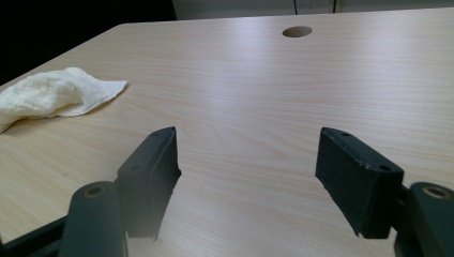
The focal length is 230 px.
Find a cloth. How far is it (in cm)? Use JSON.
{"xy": [54, 96], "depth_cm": 32.7}
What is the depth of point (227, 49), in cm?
39.5
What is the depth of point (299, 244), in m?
0.15
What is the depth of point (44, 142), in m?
0.29
